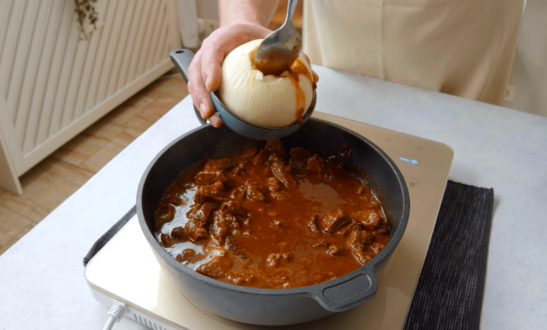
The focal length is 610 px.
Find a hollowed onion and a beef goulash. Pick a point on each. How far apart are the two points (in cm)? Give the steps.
Hollowed onion: at (265, 89), depth: about 63.9 cm
Beef goulash: at (271, 219), depth: about 67.9 cm
Offset in the image plane: about 13.9 cm
Depth offset = 67.9 - 63.9 = 4.0 cm
Total distance = sqrt(offset in the image plane^2 + depth offset^2) = sqrt(13.9^2 + 4.0^2) = 14.5 cm
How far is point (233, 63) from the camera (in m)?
0.661
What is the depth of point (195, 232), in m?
0.650
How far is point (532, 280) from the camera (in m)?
0.684
